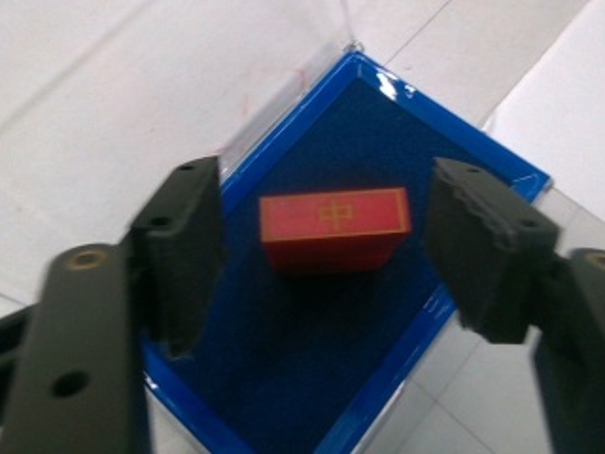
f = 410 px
The red block at <331, 227> lies at roughly 92 mm from the camera.
The straight-line distance between pixel <318, 258> and the red block at <331, 227> is 19 mm.
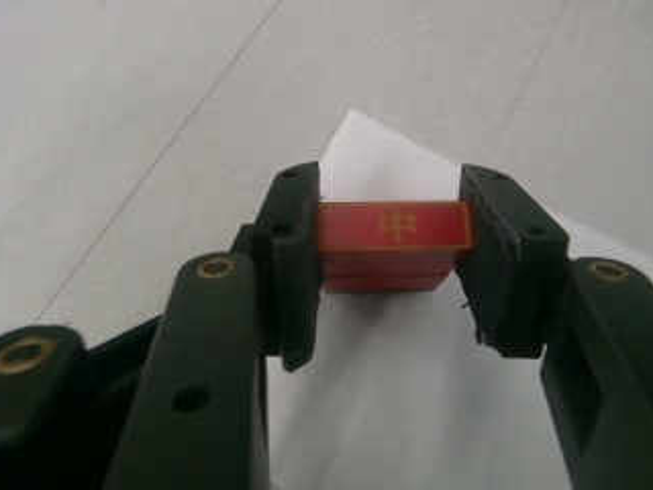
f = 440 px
Pixel <500, 243> lies at roughly 83 mm from the camera.
The straight-line distance between the small red block at <392, 243> and pixel <513, 442> is 66 mm.
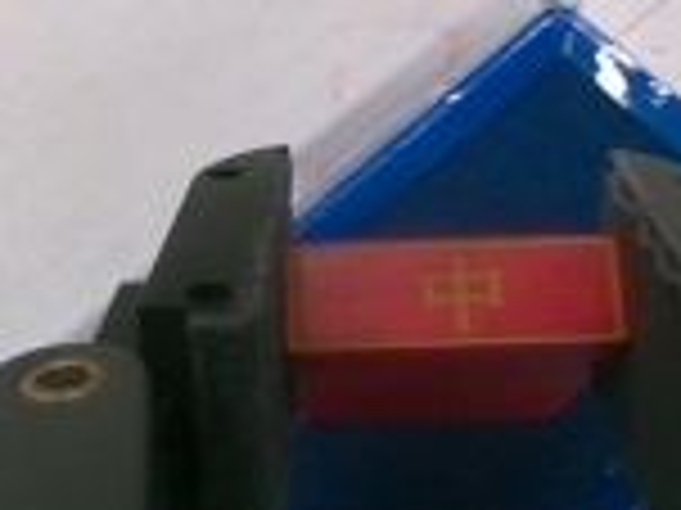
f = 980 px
The red tile at <453, 300> lies at roughly 100 mm from the camera.
The straight-line distance between pixel <638, 15> and the red tile at <453, 300> is 135 mm.
